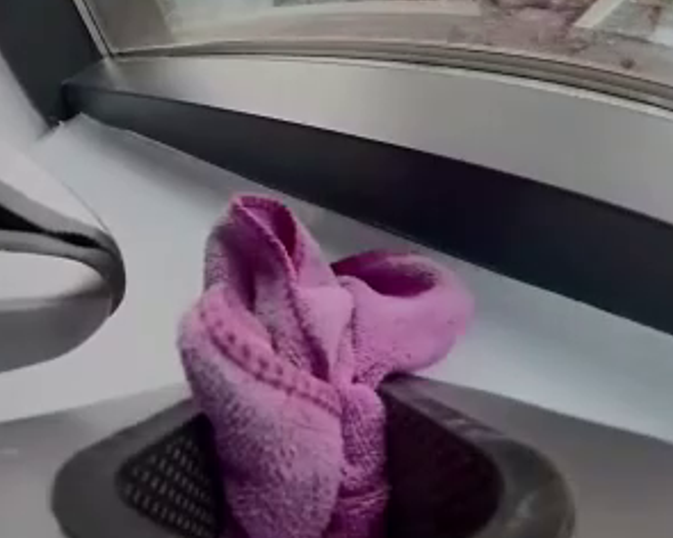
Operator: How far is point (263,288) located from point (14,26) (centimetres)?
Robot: 50.6 centimetres
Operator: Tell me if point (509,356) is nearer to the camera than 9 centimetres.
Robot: no
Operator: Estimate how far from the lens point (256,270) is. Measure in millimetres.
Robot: 100 millimetres
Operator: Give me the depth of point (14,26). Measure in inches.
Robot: 10.2 inches
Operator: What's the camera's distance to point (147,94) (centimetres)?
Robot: 21.6 centimetres
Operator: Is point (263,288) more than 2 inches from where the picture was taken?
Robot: yes
